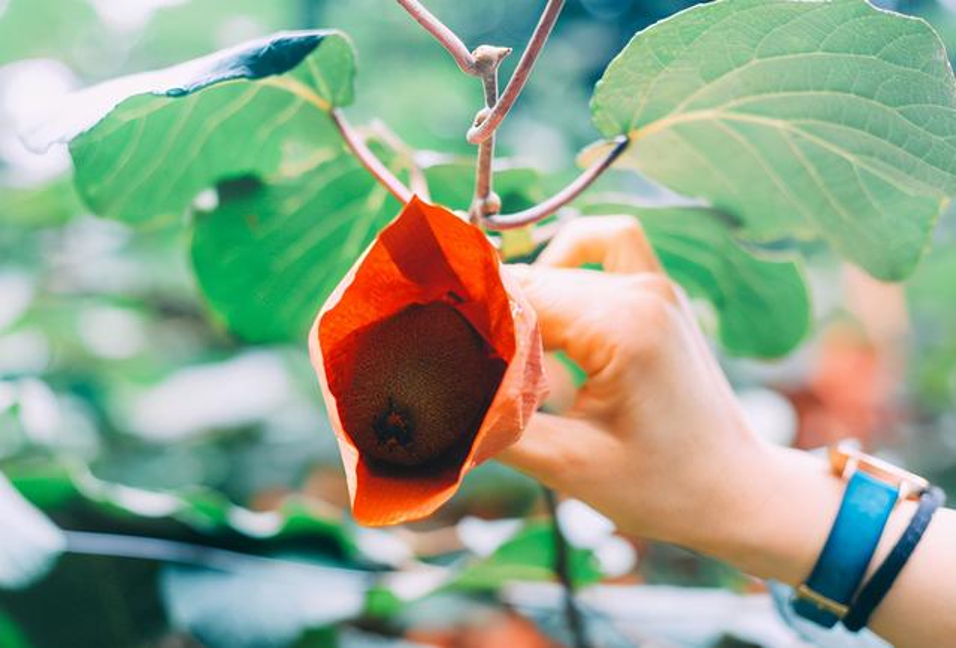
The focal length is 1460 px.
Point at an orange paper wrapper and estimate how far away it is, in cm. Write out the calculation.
Position in the image: (390, 293)
Endpoints: (408, 520), (444, 209)
Span in the image = √((444 − 408)² + (520 − 209)²) = 313 px
Physical span ≈ 10.1 cm
Depth = focal length × physical span / span in the image = 1460 × 10.1 / 313 = 47.1 cm
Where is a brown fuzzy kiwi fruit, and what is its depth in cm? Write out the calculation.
Position in the image: (418, 385)
Endpoints: (363, 454), (468, 323)
Span in the image = √((468 − 363)² + (454 − 323)²) = 168 px
Physical span ≈ 5.6 cm
Depth = focal length × physical span / span in the image = 1460 × 5.6 / 168 = 48.7 cm
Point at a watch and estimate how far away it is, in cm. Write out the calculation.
Position in the image: (853, 532)
Endpoints: (816, 621), (882, 460)
Span in the image = √((882 − 816)² + (621 − 460)²) = 174 px
Physical span ≈ 6.8 cm
Depth = focal length × physical span / span in the image = 1460 × 6.8 / 174 = 57.1 cm
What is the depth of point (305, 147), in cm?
62.1
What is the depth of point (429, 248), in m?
0.484
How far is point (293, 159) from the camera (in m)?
0.625
